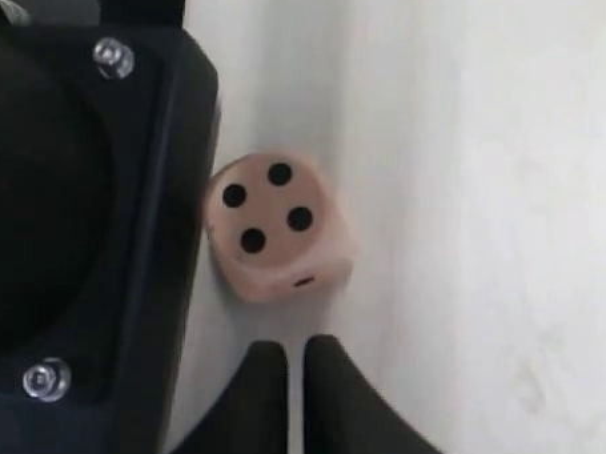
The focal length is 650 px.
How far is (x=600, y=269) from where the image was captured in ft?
0.53

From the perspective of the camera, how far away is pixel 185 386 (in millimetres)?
172

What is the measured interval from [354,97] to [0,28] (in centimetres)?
9.4

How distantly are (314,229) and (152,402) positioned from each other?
5.6 cm

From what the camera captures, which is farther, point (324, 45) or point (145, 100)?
point (324, 45)

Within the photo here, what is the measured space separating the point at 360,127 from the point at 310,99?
0.054 ft

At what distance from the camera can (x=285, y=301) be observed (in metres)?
0.17

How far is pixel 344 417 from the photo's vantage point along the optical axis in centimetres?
8.6

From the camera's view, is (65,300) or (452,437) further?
(452,437)

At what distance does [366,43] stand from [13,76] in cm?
10.2

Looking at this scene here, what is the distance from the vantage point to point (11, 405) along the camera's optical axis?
5.42 inches

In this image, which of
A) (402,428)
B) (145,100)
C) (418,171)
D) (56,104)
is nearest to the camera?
(402,428)

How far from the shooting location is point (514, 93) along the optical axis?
0.571 ft

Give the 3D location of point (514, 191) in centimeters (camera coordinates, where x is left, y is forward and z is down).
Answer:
(-5.3, 16.8, -0.9)

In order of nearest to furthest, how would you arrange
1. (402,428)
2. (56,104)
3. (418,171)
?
(402,428), (56,104), (418,171)

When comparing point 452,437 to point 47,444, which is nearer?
point 47,444

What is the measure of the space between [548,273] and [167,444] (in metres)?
0.10

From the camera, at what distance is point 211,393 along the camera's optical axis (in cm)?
17.0

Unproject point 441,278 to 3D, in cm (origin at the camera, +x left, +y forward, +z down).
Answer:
(-3.5, 16.7, 1.3)

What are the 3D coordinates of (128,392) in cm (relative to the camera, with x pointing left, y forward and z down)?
(3.8, 14.1, 3.6)

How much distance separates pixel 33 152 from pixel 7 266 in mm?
21

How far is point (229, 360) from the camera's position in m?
0.17

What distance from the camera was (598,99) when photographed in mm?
170
